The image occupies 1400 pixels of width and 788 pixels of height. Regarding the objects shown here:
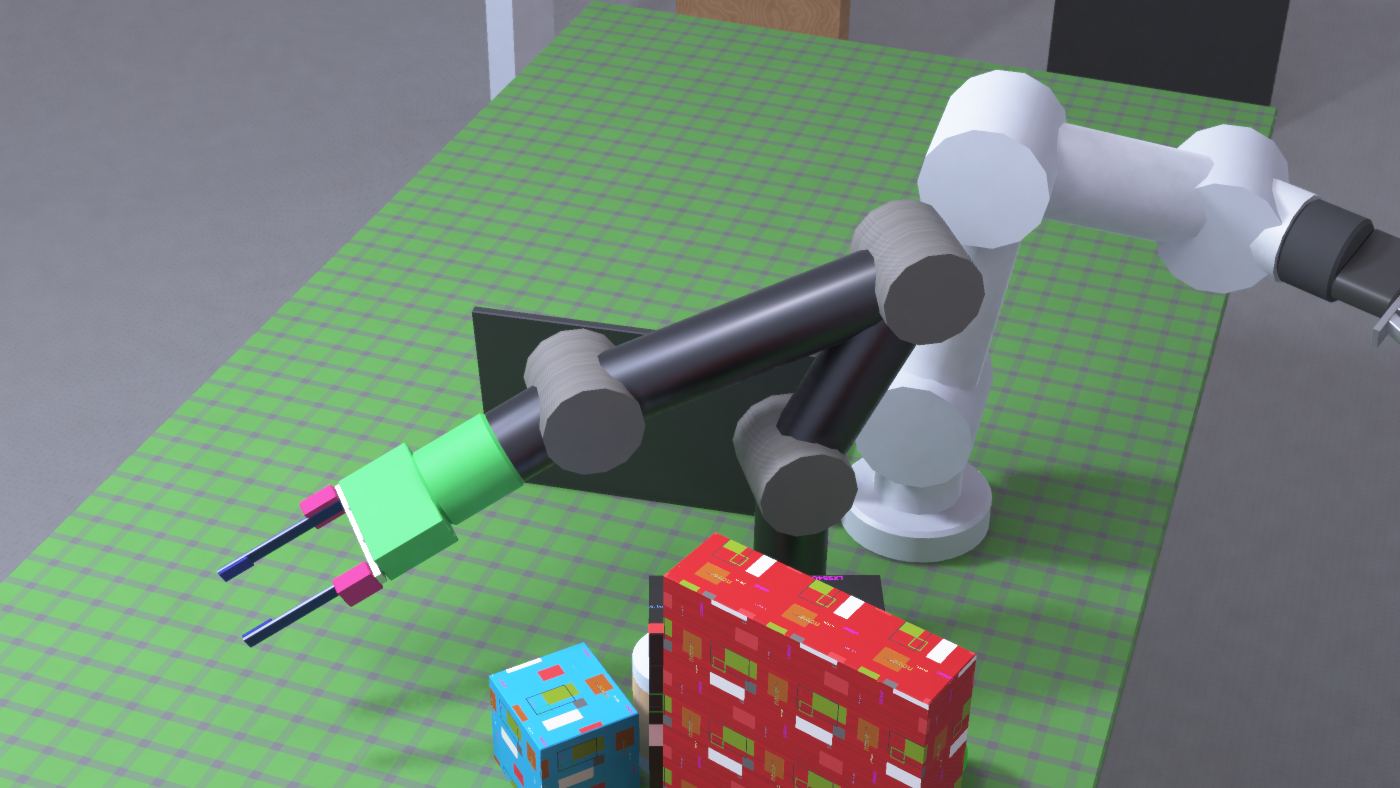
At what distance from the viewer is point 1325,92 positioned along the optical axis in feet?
14.71

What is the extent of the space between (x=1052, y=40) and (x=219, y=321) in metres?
1.90

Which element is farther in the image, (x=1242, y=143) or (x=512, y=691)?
(x=1242, y=143)

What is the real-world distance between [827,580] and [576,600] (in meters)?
0.37

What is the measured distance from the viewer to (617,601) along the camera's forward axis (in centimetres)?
170.7

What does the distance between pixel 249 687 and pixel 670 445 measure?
1.377ft

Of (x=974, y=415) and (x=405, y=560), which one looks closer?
(x=405, y=560)

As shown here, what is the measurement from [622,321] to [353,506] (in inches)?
23.96

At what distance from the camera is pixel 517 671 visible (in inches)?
59.19

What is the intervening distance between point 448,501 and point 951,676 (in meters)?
0.48

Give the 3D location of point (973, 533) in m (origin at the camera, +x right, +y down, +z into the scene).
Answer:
(0.241, 0.123, 1.754)

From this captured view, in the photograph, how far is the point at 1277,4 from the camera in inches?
162.74

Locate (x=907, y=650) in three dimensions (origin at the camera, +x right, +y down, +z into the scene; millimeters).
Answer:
(124, 153, 1187)

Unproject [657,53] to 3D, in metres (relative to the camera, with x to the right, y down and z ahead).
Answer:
(-0.056, -0.449, 2.625)

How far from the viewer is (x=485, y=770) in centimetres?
153.9

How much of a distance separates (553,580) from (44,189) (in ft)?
8.77

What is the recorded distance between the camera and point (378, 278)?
7.033 feet

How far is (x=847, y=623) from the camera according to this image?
1.21 meters

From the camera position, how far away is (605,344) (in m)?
1.54

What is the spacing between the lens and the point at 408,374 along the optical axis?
1991mm
